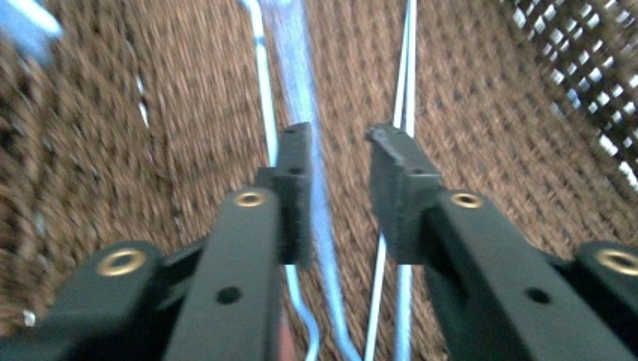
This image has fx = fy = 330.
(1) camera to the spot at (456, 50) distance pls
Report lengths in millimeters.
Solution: 215 mm
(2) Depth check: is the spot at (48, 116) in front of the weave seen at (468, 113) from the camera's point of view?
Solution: Yes
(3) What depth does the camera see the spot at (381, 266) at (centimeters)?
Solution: 17.6 cm
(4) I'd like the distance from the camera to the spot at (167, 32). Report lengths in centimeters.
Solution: 21.8 cm
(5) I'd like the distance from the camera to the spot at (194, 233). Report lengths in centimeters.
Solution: 18.1 cm
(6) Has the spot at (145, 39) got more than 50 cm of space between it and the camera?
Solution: No
